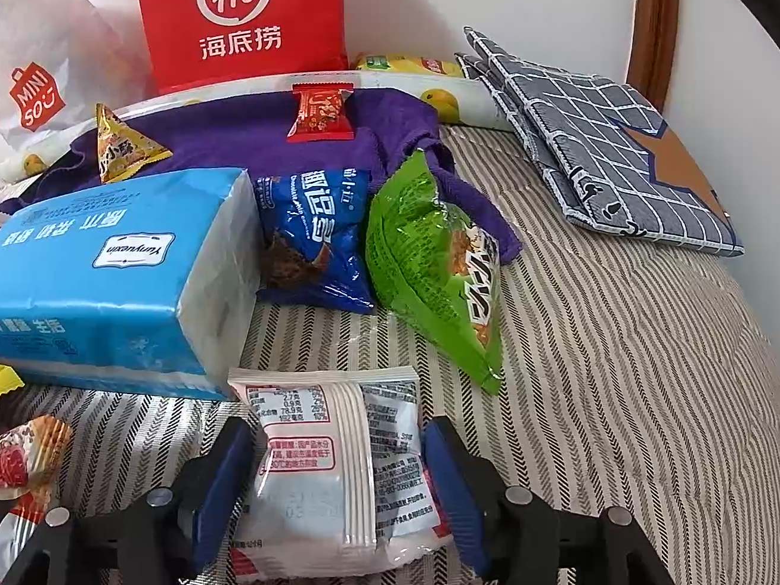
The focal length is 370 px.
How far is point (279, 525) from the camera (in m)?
0.092
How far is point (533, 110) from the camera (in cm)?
21.9
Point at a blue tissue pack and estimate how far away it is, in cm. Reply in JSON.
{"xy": [125, 285], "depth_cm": 9.4}
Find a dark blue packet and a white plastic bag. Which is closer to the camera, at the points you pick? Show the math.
Dark blue packet: pixel (313, 212), depth: about 14.5 cm
White plastic bag: pixel (310, 503), depth: about 9.4 cm
Compare the depths: 9.4 < 14.5
Answer: white plastic bag
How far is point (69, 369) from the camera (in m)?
0.119
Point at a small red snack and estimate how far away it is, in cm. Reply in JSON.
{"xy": [320, 120], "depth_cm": 27.4}
